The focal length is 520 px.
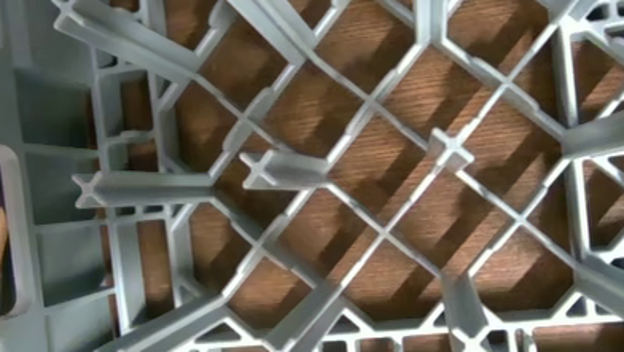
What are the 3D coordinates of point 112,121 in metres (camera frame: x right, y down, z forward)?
(-0.090, -0.024, 0.241)

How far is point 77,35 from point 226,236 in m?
0.112

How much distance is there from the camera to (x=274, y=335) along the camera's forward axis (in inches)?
5.92

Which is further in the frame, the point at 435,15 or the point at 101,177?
the point at 435,15

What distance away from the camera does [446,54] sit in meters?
0.221

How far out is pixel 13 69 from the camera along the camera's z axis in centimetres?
19.8

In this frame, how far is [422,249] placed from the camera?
0.224 metres

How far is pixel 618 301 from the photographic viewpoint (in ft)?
0.505

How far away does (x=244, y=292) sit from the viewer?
24.1cm

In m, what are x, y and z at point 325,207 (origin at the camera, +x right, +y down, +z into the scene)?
(0.007, 0.015, 0.233)

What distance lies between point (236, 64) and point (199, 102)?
0.024 metres

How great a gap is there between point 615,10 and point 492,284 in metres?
0.119

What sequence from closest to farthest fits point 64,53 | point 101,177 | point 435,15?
point 101,177 → point 435,15 → point 64,53

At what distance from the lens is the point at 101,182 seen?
0.153 m

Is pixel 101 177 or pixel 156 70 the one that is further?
pixel 156 70

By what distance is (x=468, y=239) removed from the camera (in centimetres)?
21.9

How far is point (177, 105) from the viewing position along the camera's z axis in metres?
0.246

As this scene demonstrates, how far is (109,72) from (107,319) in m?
0.112

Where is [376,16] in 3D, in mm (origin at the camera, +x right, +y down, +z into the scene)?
(28, -69, 227)

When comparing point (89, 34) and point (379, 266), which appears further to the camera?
point (379, 266)

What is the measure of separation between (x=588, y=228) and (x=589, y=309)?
3.3 centimetres

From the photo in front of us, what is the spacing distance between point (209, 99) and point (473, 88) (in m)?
0.118

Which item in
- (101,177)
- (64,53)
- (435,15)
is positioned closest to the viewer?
(101,177)
